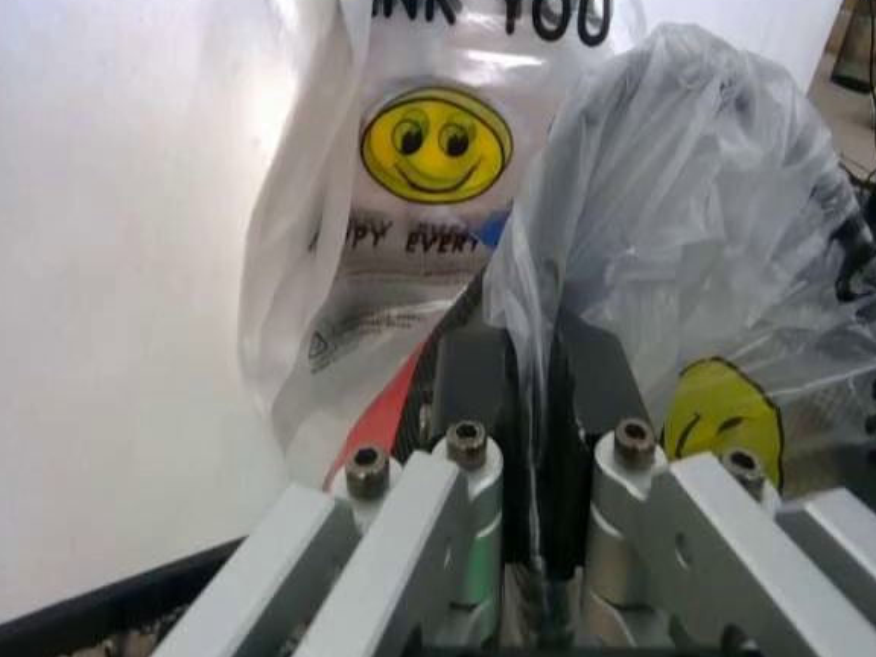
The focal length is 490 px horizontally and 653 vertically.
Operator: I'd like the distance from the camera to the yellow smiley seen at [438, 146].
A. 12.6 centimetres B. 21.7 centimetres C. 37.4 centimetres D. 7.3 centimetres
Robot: C. 37.4 centimetres
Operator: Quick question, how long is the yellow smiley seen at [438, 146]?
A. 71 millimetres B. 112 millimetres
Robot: B. 112 millimetres
